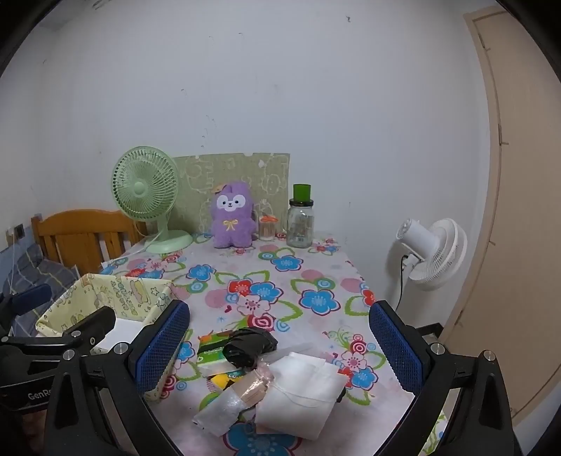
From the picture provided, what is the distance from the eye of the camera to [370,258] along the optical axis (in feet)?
2.773

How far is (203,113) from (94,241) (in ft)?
2.433

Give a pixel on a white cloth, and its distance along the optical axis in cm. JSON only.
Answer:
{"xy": [301, 396], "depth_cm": 16.9}

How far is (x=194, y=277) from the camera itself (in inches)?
19.08

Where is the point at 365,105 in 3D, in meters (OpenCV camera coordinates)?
(0.317, -0.491, 0.631)

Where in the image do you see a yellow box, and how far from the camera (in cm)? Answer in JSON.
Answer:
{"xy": [104, 298], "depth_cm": 28.5}

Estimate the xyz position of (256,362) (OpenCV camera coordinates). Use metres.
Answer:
(-0.026, 0.138, 0.217)

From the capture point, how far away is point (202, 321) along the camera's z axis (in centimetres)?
34.6

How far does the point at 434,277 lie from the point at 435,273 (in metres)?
0.018

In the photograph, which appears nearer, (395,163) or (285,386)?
(285,386)

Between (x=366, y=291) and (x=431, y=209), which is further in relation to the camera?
(x=431, y=209)

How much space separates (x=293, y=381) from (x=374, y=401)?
5.09 inches

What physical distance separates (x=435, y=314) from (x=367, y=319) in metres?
1.102

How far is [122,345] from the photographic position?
6.4 cm

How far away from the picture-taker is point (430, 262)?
2.039ft

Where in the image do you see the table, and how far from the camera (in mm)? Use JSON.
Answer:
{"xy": [280, 280], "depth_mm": 481}

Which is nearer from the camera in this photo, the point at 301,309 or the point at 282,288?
the point at 301,309

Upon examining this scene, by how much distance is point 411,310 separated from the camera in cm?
98.6

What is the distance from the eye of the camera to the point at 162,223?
0.628 metres

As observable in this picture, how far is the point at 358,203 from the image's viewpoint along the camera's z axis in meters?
0.763
